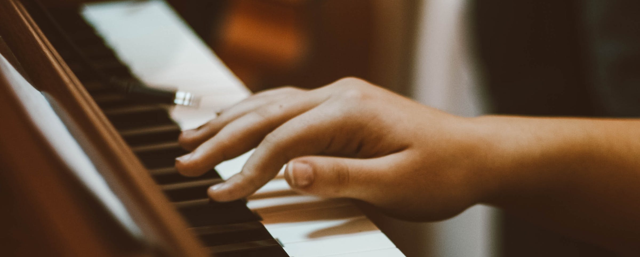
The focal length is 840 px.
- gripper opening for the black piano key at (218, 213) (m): 0.012
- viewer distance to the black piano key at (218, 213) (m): 0.448
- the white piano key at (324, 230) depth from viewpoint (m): 0.446
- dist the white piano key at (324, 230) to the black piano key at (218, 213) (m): 0.057
